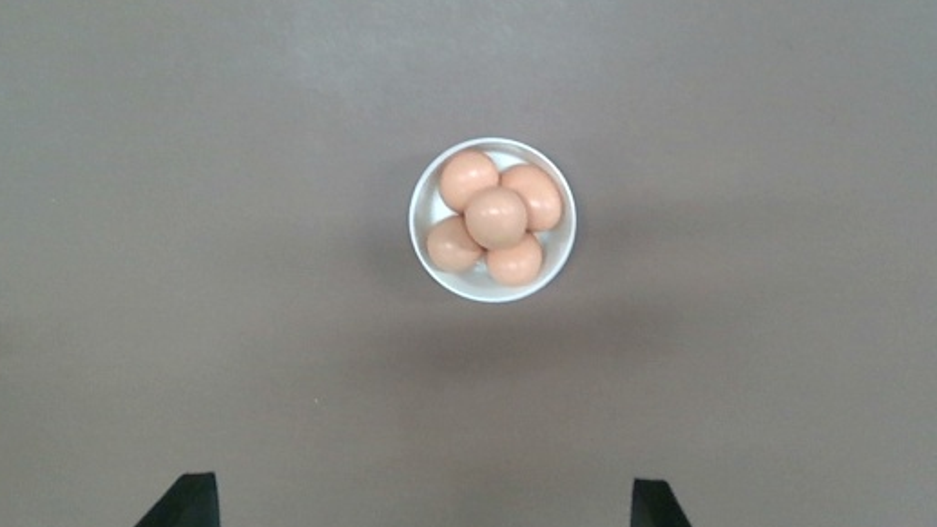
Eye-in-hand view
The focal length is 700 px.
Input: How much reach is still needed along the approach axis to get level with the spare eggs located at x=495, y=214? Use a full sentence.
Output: The fingertips would draw level with the spare eggs located at x=495, y=214 after a forward move of 34.4 centimetres.
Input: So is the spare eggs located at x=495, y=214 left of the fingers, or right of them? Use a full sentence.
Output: The spare eggs located at x=495, y=214 lies to the gripper's right.
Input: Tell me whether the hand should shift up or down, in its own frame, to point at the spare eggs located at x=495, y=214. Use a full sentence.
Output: For pointing at the spare eggs located at x=495, y=214, the required vertical shift in the end effector's frame is up.
